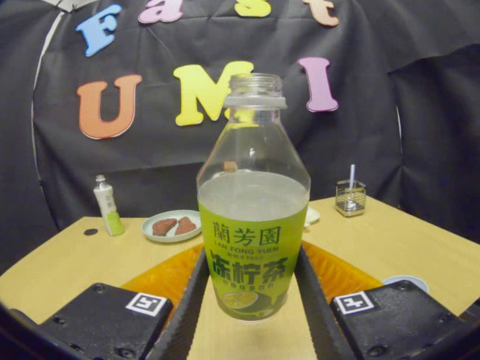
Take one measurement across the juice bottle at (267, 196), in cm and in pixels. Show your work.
Physical span ≈ 5.7 cm
Opposite edges: (198, 196), (309, 196)
Apparent span = 309 - 198 = 111 px
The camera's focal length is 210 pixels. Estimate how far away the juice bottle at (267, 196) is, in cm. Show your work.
Distance from the camera = focal length * physical span / apparent span = 210 * 5.7 / 111 = 10.8 cm
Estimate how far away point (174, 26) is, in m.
0.723
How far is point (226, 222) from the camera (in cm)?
9.7
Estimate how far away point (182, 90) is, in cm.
78.3
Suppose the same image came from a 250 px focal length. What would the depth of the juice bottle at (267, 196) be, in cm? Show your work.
Distance from the camera = focal length * physical span / apparent span = 250 * 5.7 / 111 = 12.8 cm
